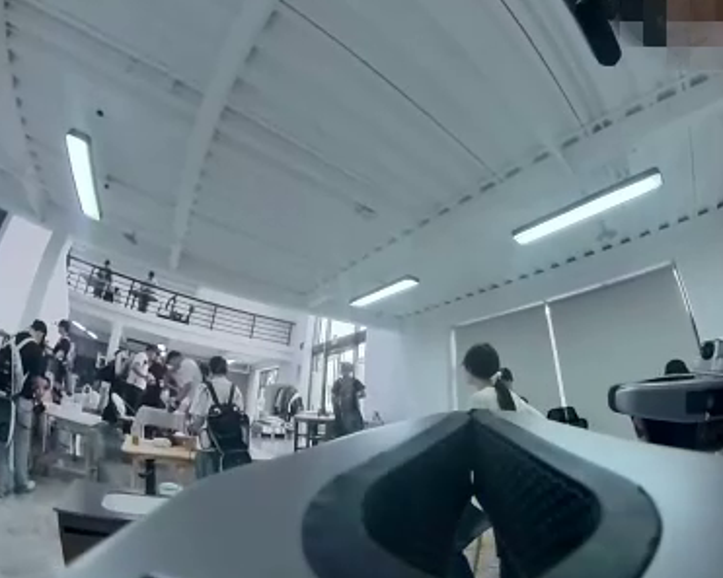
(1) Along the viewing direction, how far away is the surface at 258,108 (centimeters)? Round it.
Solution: 172 cm
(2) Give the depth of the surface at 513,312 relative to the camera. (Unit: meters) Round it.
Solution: 3.83 m
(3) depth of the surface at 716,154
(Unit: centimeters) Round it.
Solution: 106 cm
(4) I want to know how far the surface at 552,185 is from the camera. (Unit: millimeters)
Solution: 1893 mm
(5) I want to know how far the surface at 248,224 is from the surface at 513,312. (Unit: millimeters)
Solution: 3529 mm
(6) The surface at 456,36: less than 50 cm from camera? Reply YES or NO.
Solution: NO
